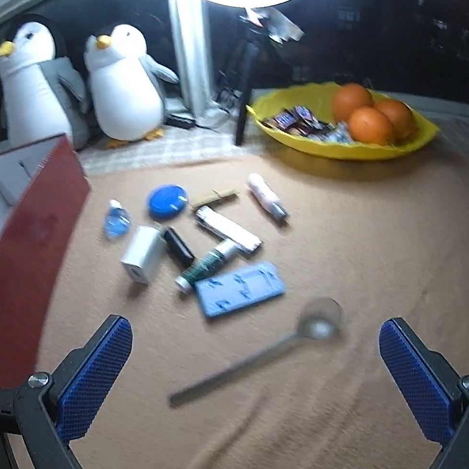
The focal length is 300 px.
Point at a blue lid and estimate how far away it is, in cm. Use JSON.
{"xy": [167, 201], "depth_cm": 34.7}
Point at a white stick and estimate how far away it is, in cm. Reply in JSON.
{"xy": [229, 231], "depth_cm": 31.6}
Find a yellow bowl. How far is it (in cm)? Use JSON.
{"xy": [287, 135], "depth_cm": 36.5}
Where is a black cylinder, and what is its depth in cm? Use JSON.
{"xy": [179, 245], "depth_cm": 29.9}
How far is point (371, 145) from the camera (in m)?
0.385
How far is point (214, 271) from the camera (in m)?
0.292
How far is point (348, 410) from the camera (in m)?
0.200
